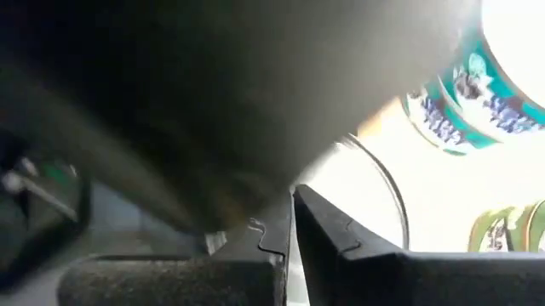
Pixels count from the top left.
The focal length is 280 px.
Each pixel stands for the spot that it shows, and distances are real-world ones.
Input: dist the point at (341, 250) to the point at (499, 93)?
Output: Approximately 123 mm.
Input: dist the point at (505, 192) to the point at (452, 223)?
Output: Approximately 50 mm.
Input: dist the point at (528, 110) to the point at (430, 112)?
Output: Approximately 43 mm.
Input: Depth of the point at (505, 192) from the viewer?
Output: Approximately 179 mm.
